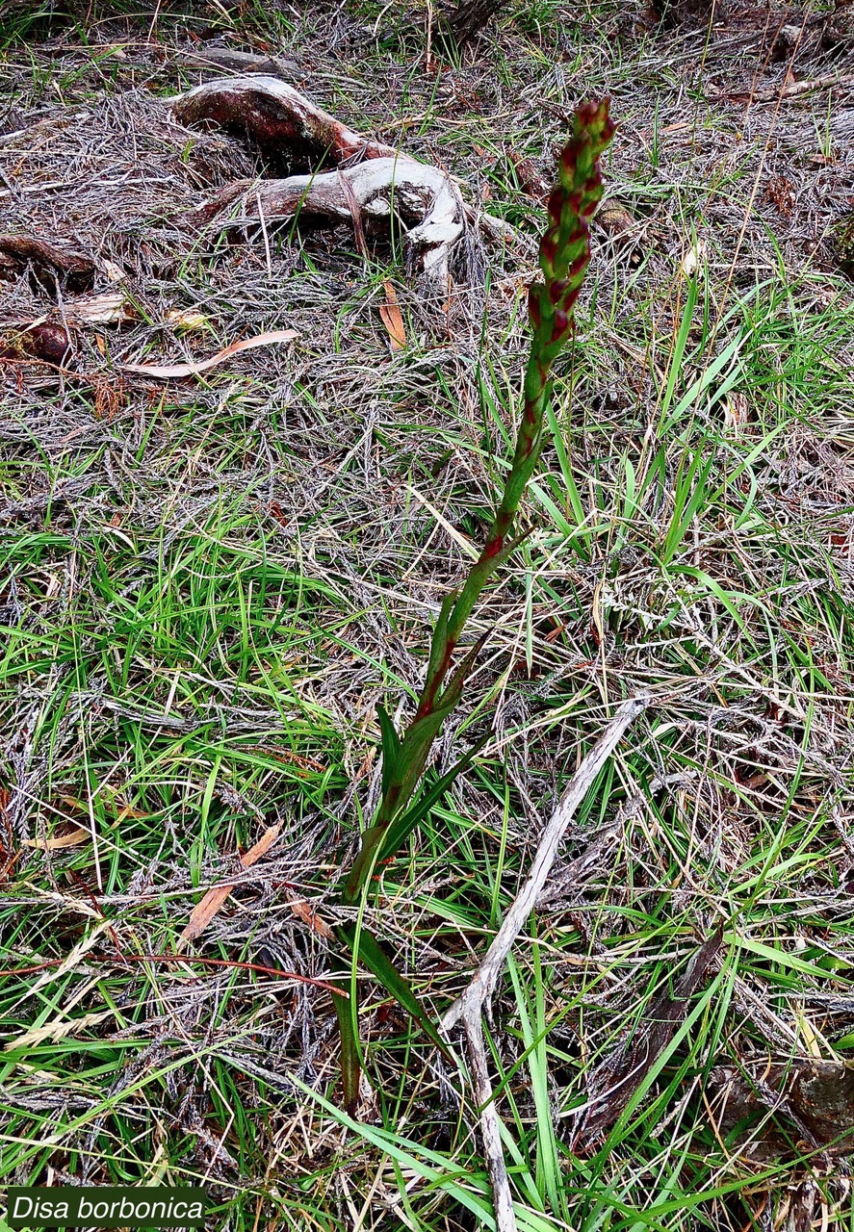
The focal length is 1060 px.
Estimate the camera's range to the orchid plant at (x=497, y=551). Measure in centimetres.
Approximately 52.1cm.

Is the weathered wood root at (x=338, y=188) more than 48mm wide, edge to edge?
Yes.

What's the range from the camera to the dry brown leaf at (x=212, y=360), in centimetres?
Approximately 100.6cm.

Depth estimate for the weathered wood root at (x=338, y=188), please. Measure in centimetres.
Approximately 111.5cm.

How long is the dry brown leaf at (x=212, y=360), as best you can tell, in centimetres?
Approximately 16.4cm.

